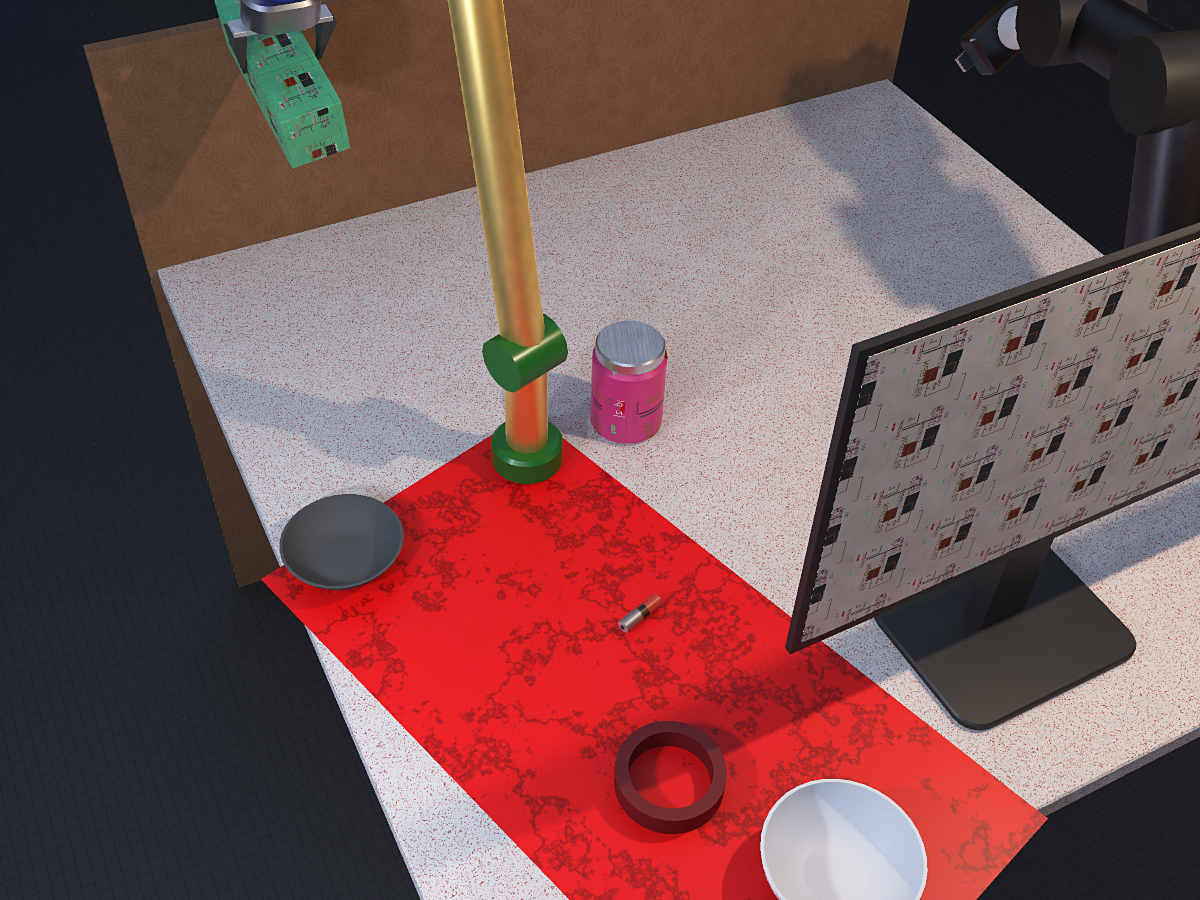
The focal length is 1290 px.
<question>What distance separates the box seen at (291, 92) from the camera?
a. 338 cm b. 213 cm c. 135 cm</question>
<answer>c</answer>
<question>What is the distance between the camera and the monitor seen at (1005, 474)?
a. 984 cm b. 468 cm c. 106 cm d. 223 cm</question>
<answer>c</answer>
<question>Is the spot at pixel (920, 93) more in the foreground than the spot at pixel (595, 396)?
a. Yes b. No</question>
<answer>b</answer>
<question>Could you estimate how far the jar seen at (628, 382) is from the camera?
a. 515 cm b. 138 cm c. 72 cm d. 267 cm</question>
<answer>b</answer>
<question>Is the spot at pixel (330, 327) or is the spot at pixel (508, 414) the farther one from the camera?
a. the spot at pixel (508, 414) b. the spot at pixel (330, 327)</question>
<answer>b</answer>
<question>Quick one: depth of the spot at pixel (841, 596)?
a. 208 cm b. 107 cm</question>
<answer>b</answer>
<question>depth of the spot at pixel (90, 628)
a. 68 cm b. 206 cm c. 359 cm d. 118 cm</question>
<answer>b</answer>
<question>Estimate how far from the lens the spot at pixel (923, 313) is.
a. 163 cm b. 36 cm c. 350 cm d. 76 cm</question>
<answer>a</answer>
